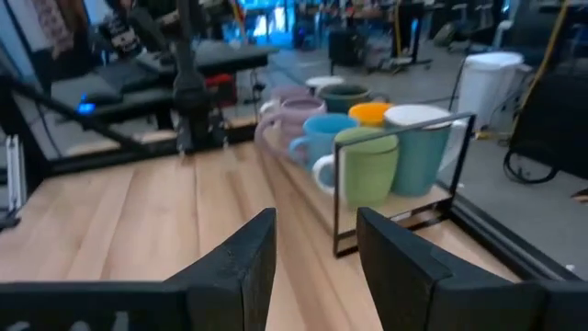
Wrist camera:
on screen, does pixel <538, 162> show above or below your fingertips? In the photo, pixel <538, 162> is above the fingertips.
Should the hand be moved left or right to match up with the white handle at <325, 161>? Right, judging by the image.
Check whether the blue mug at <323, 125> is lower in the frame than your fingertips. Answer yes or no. No.
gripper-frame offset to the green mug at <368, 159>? Using the gripper's own axes, the move from the fingertips to the green mug at <368, 159> is 3.4 in to the right, 2.6 in down and 10.1 in forward.
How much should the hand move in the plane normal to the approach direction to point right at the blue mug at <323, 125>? In the gripper frame, pointing the fingers straight at the blue mug at <323, 125> calls for a shift of 1.7 in to the right and 2.2 in down.
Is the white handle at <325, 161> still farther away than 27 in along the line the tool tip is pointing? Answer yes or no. No.
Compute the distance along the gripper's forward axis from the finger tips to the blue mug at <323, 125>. About 16.0 in.
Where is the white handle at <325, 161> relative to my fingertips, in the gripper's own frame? Go 1.4 in to the right, 3.1 in down and 11.2 in forward.
